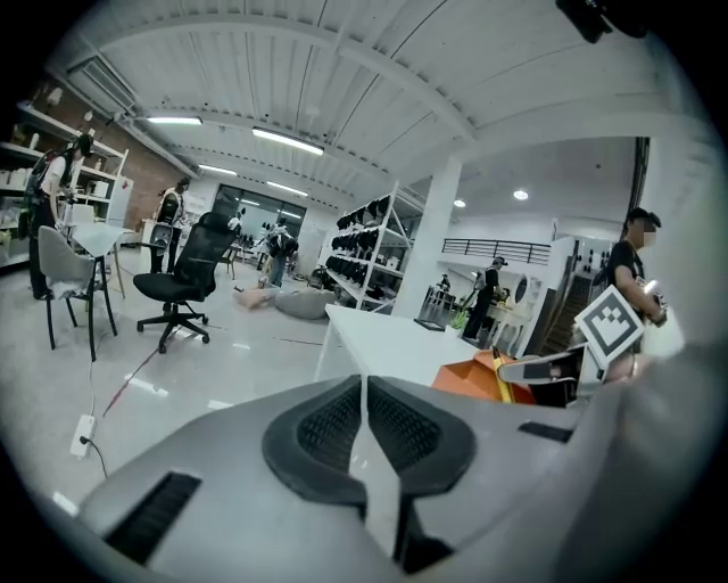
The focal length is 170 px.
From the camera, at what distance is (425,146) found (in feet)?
6.581

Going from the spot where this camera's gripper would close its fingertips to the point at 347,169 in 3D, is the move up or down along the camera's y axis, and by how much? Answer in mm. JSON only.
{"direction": "up", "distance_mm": 2764}

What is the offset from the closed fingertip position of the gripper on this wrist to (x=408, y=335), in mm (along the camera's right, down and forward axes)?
(159, 106, 491)

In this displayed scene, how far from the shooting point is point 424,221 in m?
1.937

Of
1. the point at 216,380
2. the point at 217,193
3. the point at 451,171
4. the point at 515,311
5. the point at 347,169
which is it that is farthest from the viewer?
the point at 217,193

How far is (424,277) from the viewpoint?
6.394 feet

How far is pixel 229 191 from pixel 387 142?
518.9cm

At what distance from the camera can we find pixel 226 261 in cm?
294.6

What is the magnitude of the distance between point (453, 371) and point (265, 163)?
222.68 inches

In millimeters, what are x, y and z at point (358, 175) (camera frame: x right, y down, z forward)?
(-90, -2670, 3534)

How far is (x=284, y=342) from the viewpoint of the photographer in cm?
168.3

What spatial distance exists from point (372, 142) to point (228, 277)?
3674 millimetres

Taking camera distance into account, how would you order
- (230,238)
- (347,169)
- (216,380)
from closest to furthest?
(216,380)
(230,238)
(347,169)

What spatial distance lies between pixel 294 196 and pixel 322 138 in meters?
2.521

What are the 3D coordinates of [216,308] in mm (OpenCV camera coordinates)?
(-1805, 205, 1748)

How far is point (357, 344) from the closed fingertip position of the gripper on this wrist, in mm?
312

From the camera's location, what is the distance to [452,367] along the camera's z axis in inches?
11.74

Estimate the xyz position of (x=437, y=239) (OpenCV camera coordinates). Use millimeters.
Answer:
(875, -609, 1882)

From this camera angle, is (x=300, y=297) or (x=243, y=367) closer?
(x=243, y=367)

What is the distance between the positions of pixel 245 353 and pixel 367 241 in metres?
1.700

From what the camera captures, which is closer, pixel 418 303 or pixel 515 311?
pixel 418 303

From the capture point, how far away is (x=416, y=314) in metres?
2.037

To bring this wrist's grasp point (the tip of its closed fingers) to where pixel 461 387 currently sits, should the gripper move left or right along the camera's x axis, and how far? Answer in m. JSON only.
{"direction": "right", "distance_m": 0.149}

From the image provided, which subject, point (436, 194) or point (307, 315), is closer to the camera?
point (436, 194)

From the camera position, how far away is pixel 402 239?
210.6cm

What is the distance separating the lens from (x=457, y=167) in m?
1.751

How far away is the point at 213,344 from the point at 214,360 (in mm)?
221
